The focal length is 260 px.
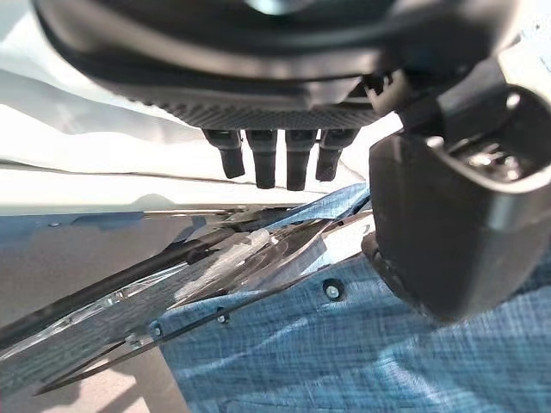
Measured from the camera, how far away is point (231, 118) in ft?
0.237

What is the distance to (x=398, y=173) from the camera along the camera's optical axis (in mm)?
71

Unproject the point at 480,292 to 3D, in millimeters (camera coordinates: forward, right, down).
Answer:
(68, 51, 20)

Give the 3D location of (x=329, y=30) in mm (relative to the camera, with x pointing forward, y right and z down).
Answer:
(47, 8, -34)

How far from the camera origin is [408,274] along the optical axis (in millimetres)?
84

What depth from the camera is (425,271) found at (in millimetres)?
78

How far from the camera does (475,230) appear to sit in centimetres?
5.9

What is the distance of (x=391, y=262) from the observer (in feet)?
0.293

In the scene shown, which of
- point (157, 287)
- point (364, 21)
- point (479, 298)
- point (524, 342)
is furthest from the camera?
point (157, 287)

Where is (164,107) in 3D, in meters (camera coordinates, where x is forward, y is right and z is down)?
(0.065, -0.031, -0.027)

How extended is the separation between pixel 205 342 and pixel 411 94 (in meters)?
0.239

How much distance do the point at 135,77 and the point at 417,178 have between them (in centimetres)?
6.9

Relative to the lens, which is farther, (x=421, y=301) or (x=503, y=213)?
(x=421, y=301)

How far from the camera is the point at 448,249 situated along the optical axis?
0.067 meters

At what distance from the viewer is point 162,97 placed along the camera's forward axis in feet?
0.198

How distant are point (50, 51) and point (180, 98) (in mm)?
115

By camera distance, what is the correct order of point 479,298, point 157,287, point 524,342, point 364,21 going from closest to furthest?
1. point 364,21
2. point 479,298
3. point 524,342
4. point 157,287

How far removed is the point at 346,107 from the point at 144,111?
0.527ft

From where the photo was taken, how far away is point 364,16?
46 millimetres

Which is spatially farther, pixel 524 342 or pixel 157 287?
pixel 157 287

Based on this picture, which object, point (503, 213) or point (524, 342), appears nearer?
point (503, 213)

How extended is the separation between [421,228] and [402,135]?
26mm

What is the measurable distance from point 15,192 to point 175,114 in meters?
0.150
